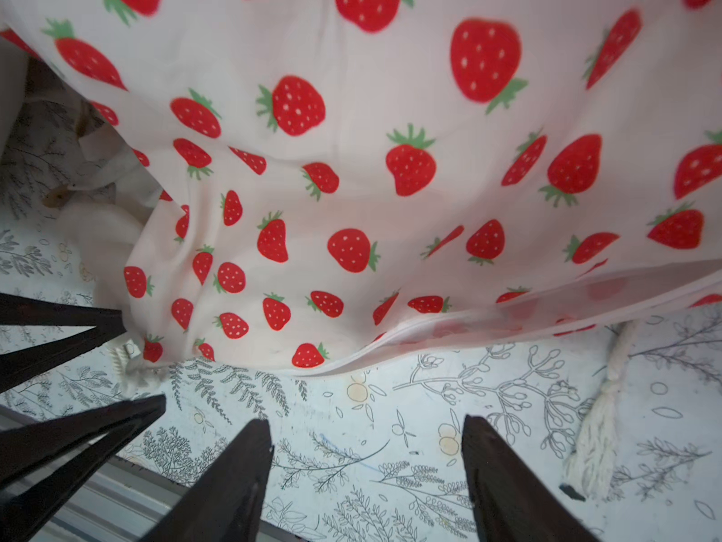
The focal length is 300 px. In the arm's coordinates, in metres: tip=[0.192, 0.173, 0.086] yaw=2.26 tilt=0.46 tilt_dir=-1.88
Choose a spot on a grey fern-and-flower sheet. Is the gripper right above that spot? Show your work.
Grey fern-and-flower sheet: at (366, 478)
Spot straight below the gripper: (403, 356)
Gap right in the picture ≈ -0.024 m
Gap up in the picture ≈ -0.079 m
Picture right, in the arm's axes = (cos(yaw), sin(yaw)) = (cos(2.26), sin(2.26)) = (-0.636, 0.772)
Picture up, in the arm's axes = (-sin(yaw), cos(yaw)) = (-0.772, -0.636)
Move = gap right · picture right + gap up · picture up = -0.024 · (-0.636, 0.772) + (-0.079) · (-0.772, -0.636) = (0.076, 0.032) m
Target = tip + move = (0.192, 0.173) + (0.076, 0.032) = (0.268, 0.205) m
Distance to move = √(0.076² + 0.032²) = 0.082 m
Lined up (within 0.02 m)? 0.082 ≥ 0.02, so no
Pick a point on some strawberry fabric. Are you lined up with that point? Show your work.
Strawberry fabric: at (435, 174)
Spot straight below the gripper: (403, 356)
Gap right in the picture ≈ 0.018 m
Gap up in the picture ≈ 0.080 m
Picture right, in the arm's axes = (cos(yaw), sin(yaw)) = (cos(2.26), sin(2.26)) = (-0.636, 0.772)
Picture up, in the arm's axes = (-sin(yaw), cos(yaw)) = (-0.772, -0.636)
Move = gap right · picture right + gap up · picture up = 0.018 · (-0.636, 0.772) + 0.080 · (-0.772, -0.636) = (-0.073, -0.037) m
Target = tip + move = (0.192, 0.173) + (-0.073, -0.037) = (0.119, 0.136) m
Distance to move = √((-0.073)² + (-0.037)²) = 0.082 m
Lined up (within 0.02 m)? 0.082 ≥ 0.02, so no
